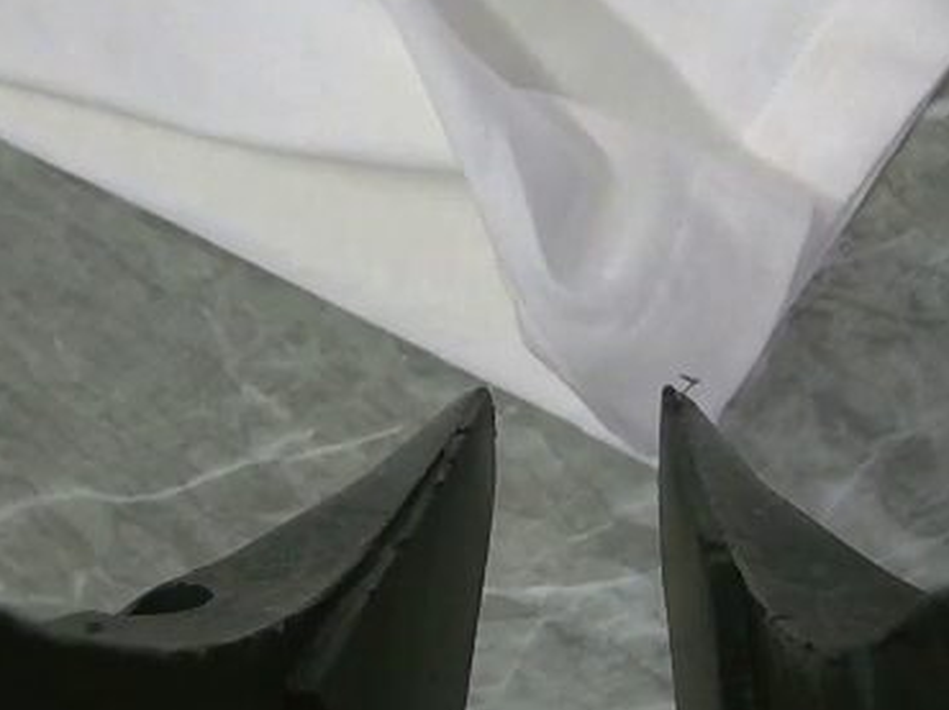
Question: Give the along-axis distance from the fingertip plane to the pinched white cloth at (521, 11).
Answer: 9.0 cm forward.

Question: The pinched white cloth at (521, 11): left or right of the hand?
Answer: Left.

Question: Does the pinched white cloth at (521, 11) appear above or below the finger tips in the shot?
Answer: Above.

